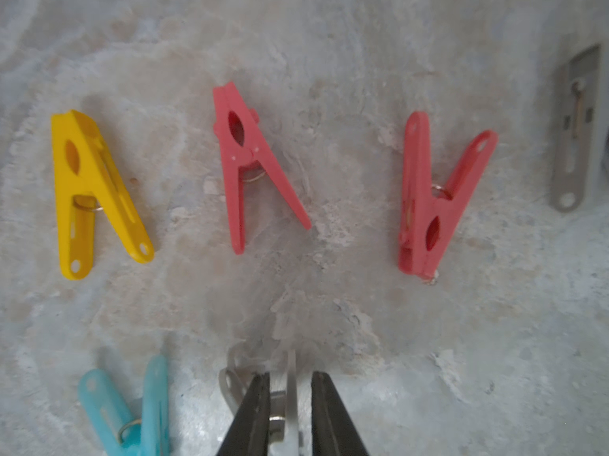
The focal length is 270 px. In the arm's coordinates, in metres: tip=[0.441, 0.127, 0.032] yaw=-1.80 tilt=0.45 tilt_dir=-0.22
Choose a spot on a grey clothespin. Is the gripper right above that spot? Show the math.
Grey clothespin: pixel (291, 391)
Where the gripper would land: (292, 366)
Error right in the image ≈ 0.000 m
Error up in the image ≈ -0.007 m
Image right, in the arm's axes = (cos(yaw), sin(yaw)) = (cos(-1.80), sin(-1.80)) = (-0.227, -0.974)
Image up, in the arm's axes = (-sin(yaw), cos(yaw)) = (0.974, -0.227)
Move = error right × image right + error up × image up = 0.000 × (-0.227, -0.974) + (-0.007) × (0.974, -0.227) = (-0.007, 0.002) m
New position = tip + move = (0.441, 0.127) + (-0.007, 0.002) = (0.434, 0.129) m
Length of the move = √((-0.007)² + 0.002²) = 0.007 m
Lined up (within 0.02 m)? 0.007 < 0.02, so yes
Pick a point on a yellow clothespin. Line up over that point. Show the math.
Yellow clothespin: pixel (95, 196)
Where the gripper would land: (292, 366)
Error right in the image ≈ -0.073 m
Error up in the image ≈ 0.063 m
Image right, in the arm's axes = (cos(yaw), sin(yaw)) = (cos(-1.80), sin(-1.80)) = (-0.227, -0.974)
Image up, in the arm's axes = (-sin(yaw), cos(yaw)) = (0.974, -0.227)
Move = error right × image right + error up × image up = -0.073 × (-0.227, -0.974) + 0.063 × (0.974, -0.227) = (0.078, 0.057) m
New position = tip + move = (0.441, 0.127) + (0.078, 0.057) = (0.519, 0.184) m
Length of the move = √(0.078² + 0.057²) = 0.097 m
Lined up already (within 0.02 m)? 0.097 ≥ 0.02, so no
